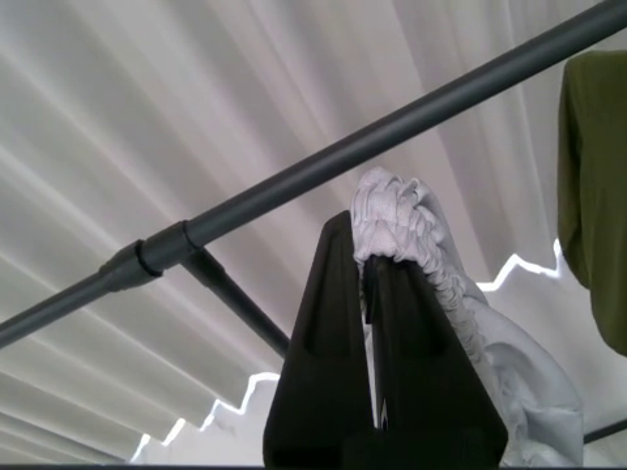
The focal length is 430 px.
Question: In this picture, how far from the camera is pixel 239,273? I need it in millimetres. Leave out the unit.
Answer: 1193

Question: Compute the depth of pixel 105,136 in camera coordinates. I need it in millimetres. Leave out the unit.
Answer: 885

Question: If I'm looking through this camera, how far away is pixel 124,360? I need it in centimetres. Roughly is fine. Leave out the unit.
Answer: 133

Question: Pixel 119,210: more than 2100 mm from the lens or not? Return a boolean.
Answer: false

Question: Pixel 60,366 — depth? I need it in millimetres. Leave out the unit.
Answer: 1280

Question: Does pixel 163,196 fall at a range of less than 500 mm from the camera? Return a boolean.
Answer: false

